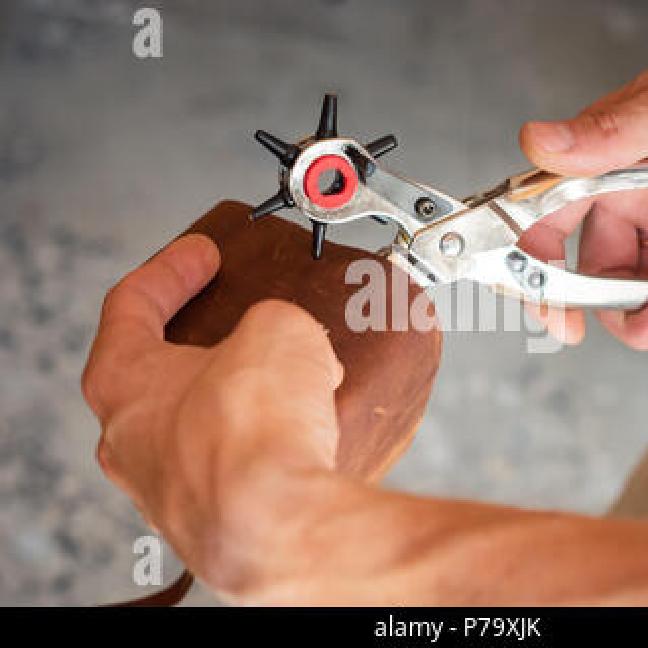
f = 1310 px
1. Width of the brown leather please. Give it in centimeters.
11 cm
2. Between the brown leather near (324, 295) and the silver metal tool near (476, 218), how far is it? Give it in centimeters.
8 cm
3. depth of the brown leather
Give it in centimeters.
46 cm
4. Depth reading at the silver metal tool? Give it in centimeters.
50 cm
